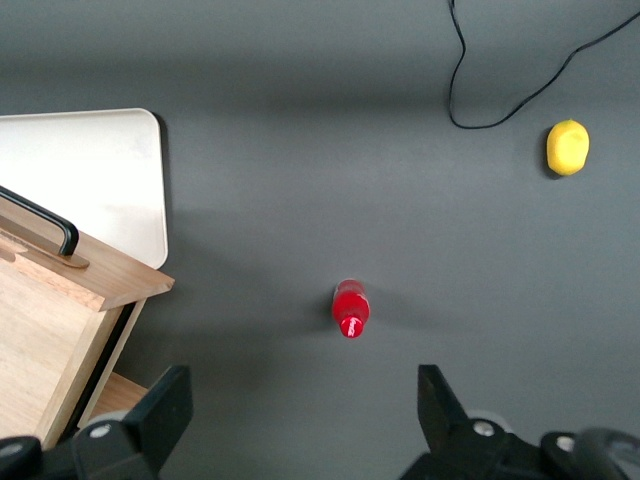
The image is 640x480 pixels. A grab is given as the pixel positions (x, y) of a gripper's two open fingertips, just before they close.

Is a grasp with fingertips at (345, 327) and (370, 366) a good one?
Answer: No

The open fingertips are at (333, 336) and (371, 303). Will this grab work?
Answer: Yes

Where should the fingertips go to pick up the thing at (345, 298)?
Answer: [[319, 315], [385, 316]]

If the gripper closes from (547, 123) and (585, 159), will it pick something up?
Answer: Yes

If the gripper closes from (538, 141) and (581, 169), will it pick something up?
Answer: Yes

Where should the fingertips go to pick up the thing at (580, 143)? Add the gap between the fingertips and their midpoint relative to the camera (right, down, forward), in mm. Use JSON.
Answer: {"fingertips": [[534, 138], [591, 146]], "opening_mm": 89, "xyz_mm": [371, -153, 596]}

